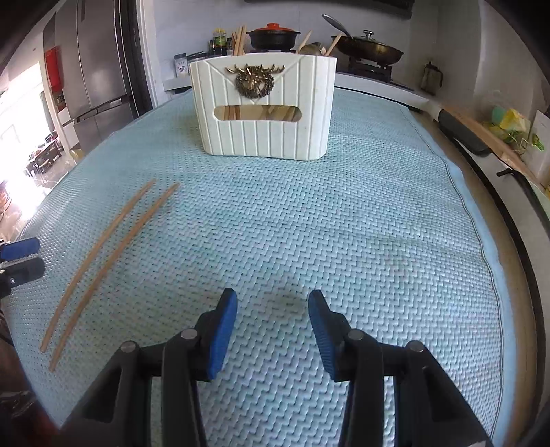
Q: Tell me the distance from the viewpoint to the point at 326,267. Report lengths in centimetres. No need to be exact.
A: 15
Q: Tell me the distance from the viewpoint to the point at 177,315. Report lengths in centimetres. No need to be exact.
A: 12
Q: Tell me the distance from the viewpoint to the point at 229,216. Report lengths in centimetres. No need to be exact.
A: 18
